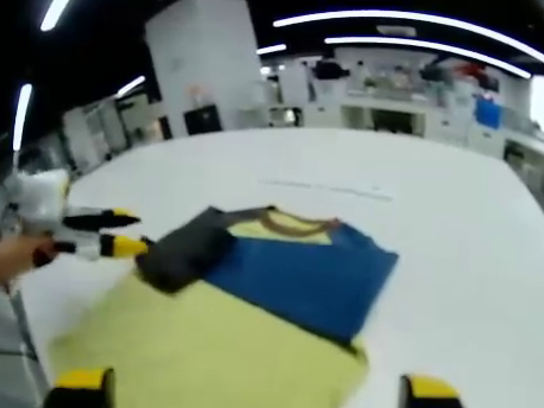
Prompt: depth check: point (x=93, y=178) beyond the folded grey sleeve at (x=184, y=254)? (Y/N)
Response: Y

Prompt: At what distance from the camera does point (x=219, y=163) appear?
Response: About 779 mm

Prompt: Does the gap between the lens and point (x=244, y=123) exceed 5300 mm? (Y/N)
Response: N

